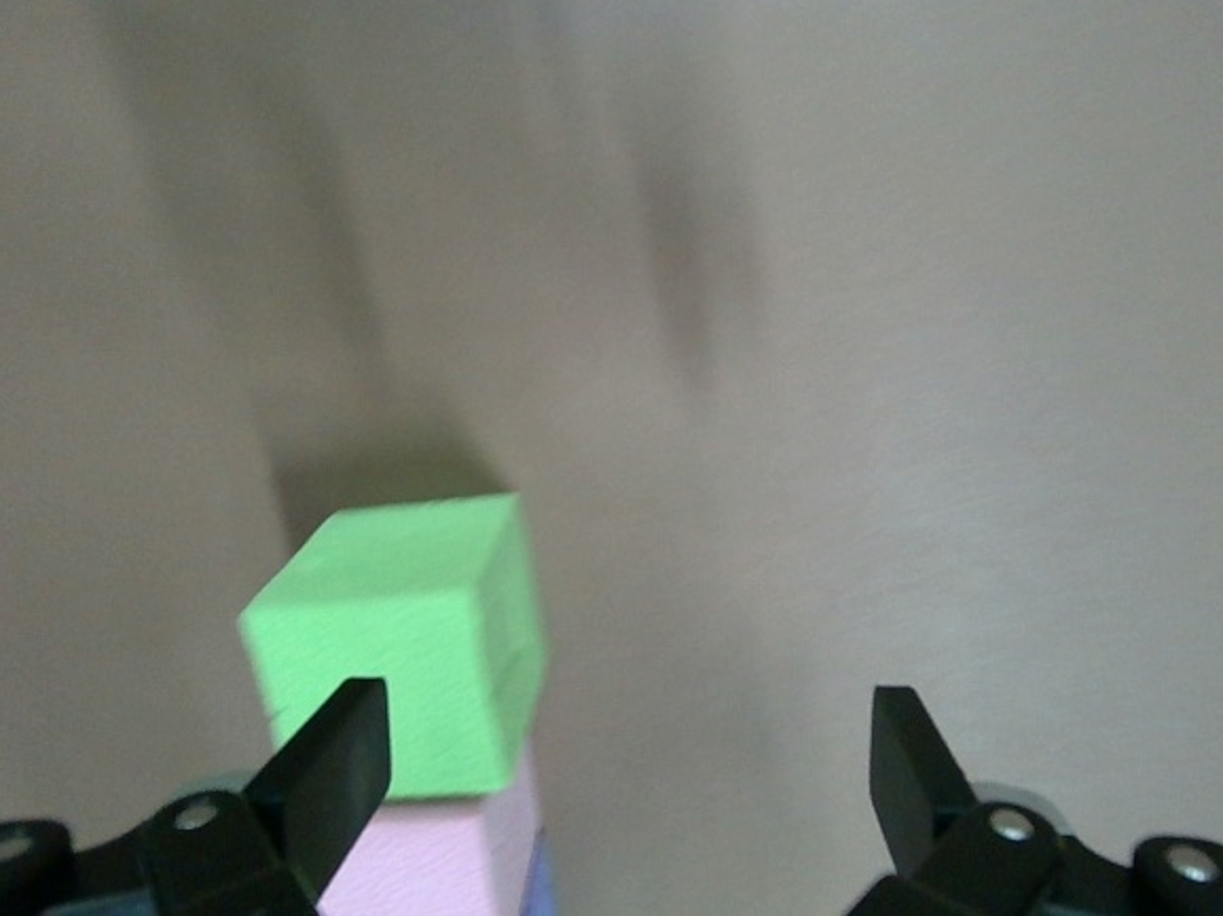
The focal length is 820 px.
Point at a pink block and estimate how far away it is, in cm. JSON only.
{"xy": [439, 857], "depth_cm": 22.1}
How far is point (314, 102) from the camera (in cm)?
22.5
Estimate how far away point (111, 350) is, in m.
0.246
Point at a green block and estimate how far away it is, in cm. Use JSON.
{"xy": [411, 593], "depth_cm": 20.3}
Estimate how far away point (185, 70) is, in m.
0.223
